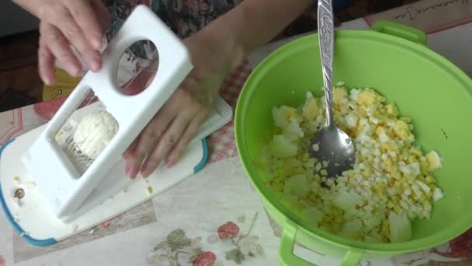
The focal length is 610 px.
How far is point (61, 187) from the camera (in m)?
0.707
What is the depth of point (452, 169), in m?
0.735
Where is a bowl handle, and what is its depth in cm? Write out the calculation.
Pixel: (400, 31)
Edges: (373, 23), (427, 39)
Span in the image = √((427 - 373)² + (39 - 23)²) = 56 px
Physical span ≈ 7.0 cm
Depth = focal length · physical span / span in the image = 610 · 7.0 / 56 = 76.2 cm
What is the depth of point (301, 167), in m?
0.757
